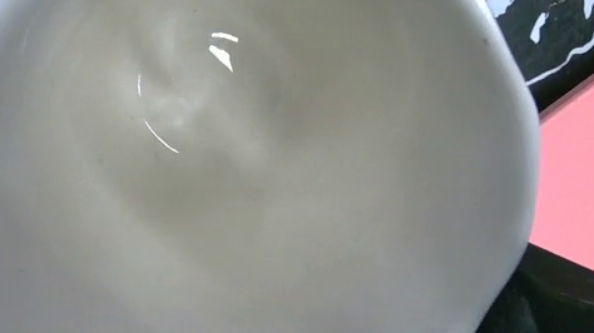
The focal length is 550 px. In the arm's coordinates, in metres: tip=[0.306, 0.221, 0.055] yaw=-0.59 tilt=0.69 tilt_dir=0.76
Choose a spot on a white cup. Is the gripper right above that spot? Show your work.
White cup: at (228, 264)
Going straight down, the gripper lands at: (246, 197)
Error right in the picture ≈ -0.011 m
Error up in the picture ≈ 0.006 m, after correcting for the viewing angle (in raw pixels, the point is below the landing spot)
Picture right, in the arm's axes = (cos(yaw), sin(yaw)) = (cos(-0.59), sin(-0.59)) = (0.831, -0.556)
Picture up, in the arm's axes = (-sin(yaw), cos(yaw)) = (0.556, 0.831)
Move = error right × picture right + error up × picture up = -0.011 × (0.831, -0.556) + 0.006 × (0.556, 0.831) = (-0.006, 0.011) m
Target = tip + move = (0.306, 0.221) + (-0.006, 0.011) = (0.300, 0.232) m
Length of the move = √((-0.006)² + 0.011²) = 0.013 m
Lined up (within 0.02 m)? 0.013 < 0.02, so yes
